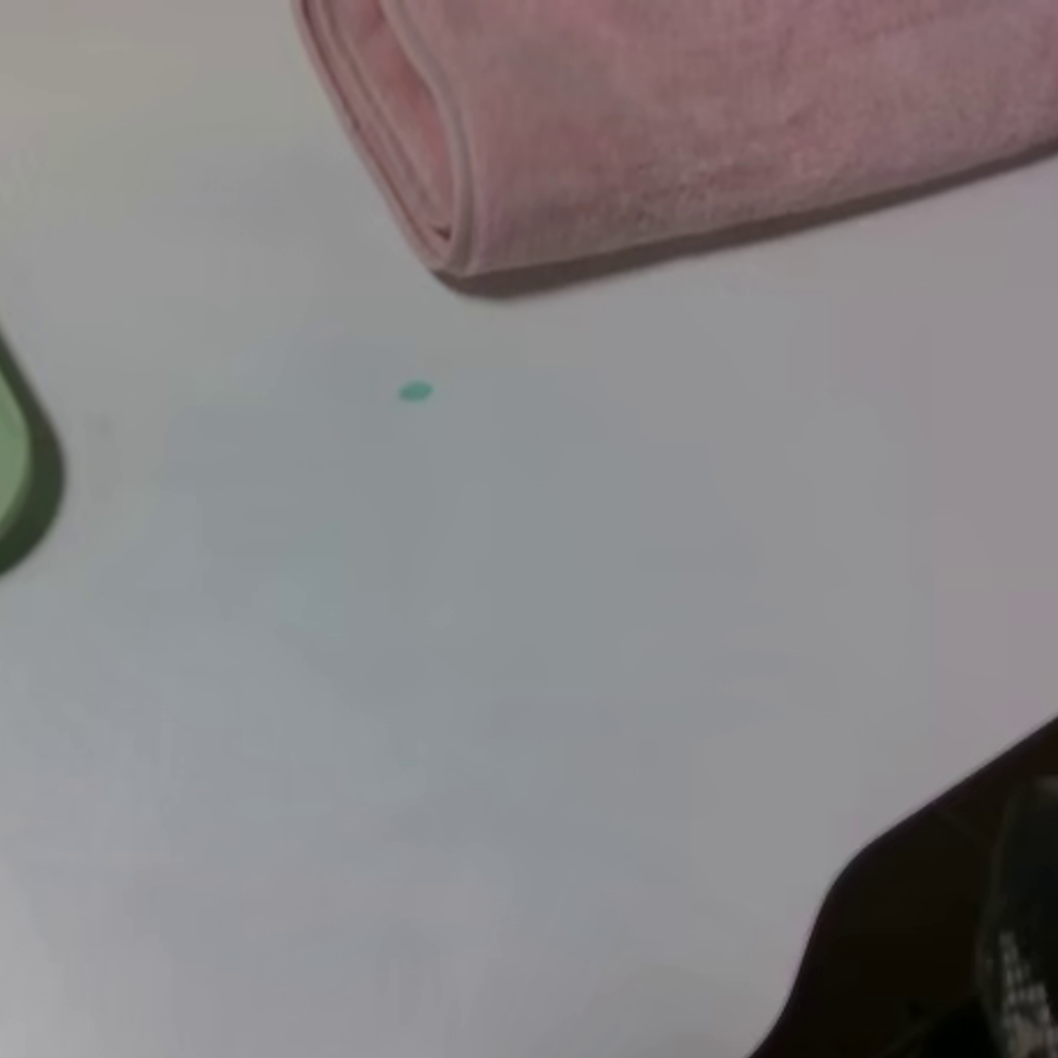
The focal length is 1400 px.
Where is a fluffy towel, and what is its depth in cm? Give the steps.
Location: (531, 132)
Opposite edges: (353, 138), (1056, 138)
Apparent size = 1056 - 353 = 703 px
Actual size ≈ 20.6 cm
Distance = focal length * actual size / apparent size = 1400 * 20.6 / 703 = 41.0 cm
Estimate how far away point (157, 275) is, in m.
0.40
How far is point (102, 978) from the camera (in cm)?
32.7
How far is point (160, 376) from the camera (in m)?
0.39
